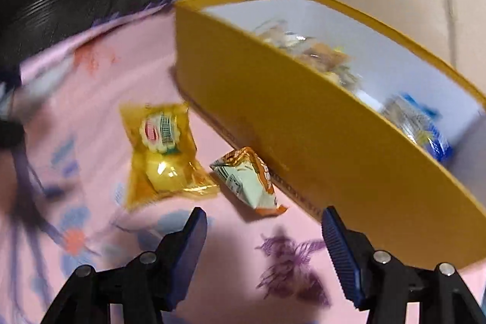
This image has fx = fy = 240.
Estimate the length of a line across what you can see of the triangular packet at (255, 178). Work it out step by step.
Actual size ≈ 3.3 cm
Endpoints: (237, 198), (267, 167)
Size in the image = √((267 − 237)² + (198 − 167)²) = 43 px
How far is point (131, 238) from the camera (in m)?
0.160
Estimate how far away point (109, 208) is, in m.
0.170
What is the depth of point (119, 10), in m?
0.296
